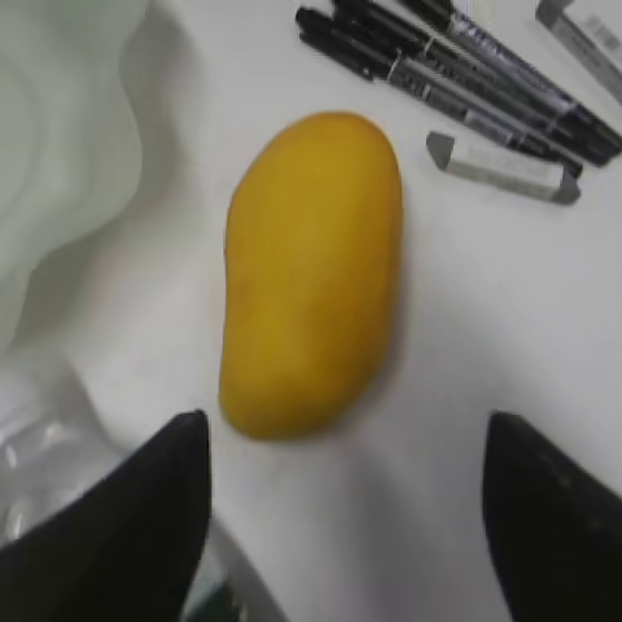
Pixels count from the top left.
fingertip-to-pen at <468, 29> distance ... 8.7 inches
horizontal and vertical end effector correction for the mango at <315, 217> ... 0.3 inches to the left, 1.0 inches up
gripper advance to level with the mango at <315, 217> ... 3.8 inches
